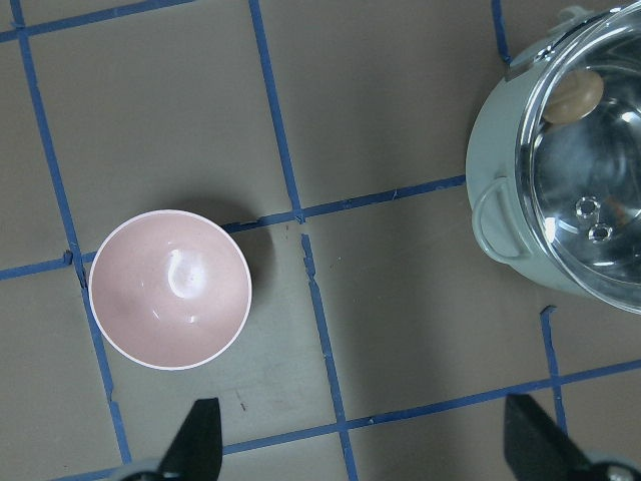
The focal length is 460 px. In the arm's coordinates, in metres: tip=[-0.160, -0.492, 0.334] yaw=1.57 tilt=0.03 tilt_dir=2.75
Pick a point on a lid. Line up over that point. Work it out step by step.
Lid: at (579, 142)
Going straight down, the gripper lands at: (331, 272)
Error right in the picture ≈ 0.242 m
Error up in the picture ≈ 0.129 m
Picture right, in the arm's axes = (cos(yaw), sin(yaw)) = (cos(1.57), sin(1.57)) = (0.001, 1.000)
Picture up, in the arm's axes = (-sin(yaw), cos(yaw)) = (-1.000, 0.001)
Move = error right × picture right + error up × picture up = 0.242 × (0.001, 1.000) + 0.129 × (-1.000, 0.001) = (-0.129, 0.242) m
Target = tip + move = (-0.160, -0.492) + (-0.129, 0.242) = (-0.289, -0.250) m
Length of the move = √((-0.129)² + 0.242²) = 0.274 m
Already lined up (within 0.02 m)? 0.274 ≥ 0.02, so no
